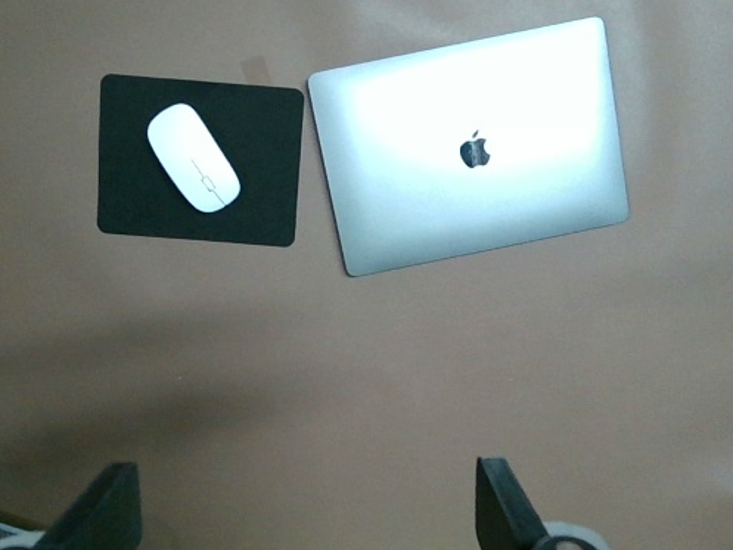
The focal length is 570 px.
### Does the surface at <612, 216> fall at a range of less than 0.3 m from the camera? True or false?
false

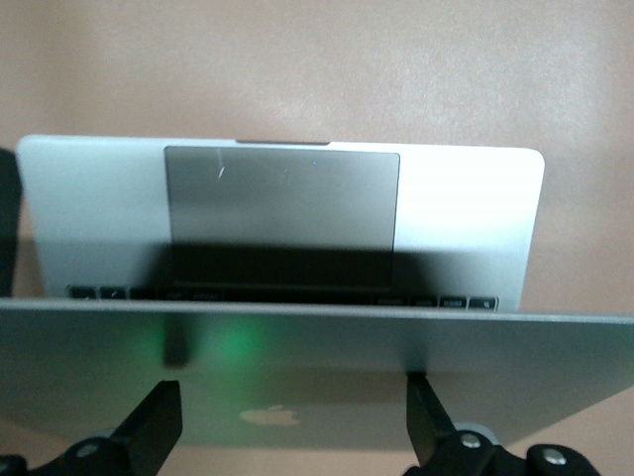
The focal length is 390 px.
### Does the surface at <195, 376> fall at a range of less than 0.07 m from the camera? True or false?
false

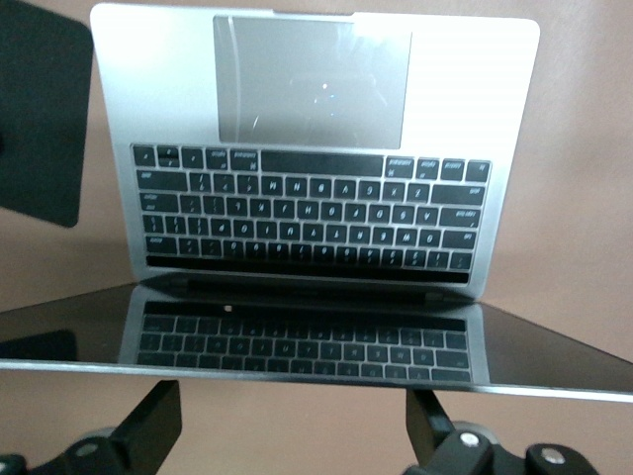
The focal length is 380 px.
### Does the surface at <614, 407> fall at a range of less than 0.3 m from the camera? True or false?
false

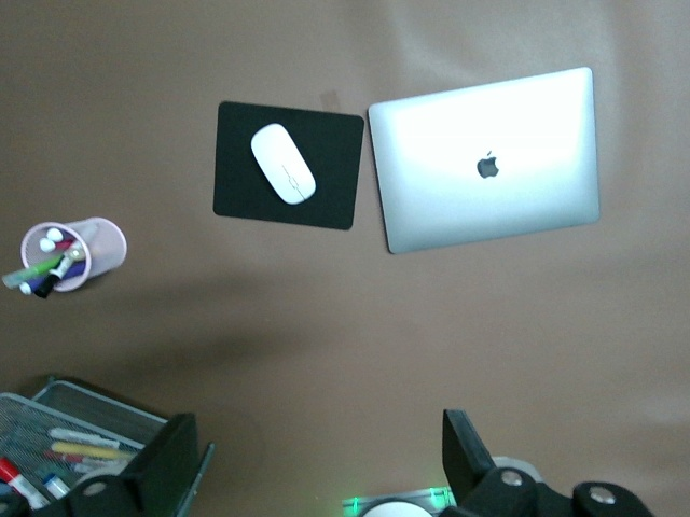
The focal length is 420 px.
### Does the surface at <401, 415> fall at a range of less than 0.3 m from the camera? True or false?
false

